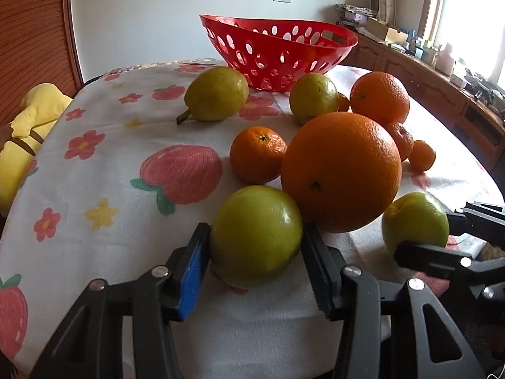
If a detector's box for the big orange near [341, 172] landed squarely on the green apple, is the box displaced to the right or left of where it belongs?
[A] right
[B] left
Answer: B
Were the wrist camera rolled upside down about its lens axis, would the big orange near [341, 172] show up to the right or left of the green apple?
[A] right
[B] left
Answer: B
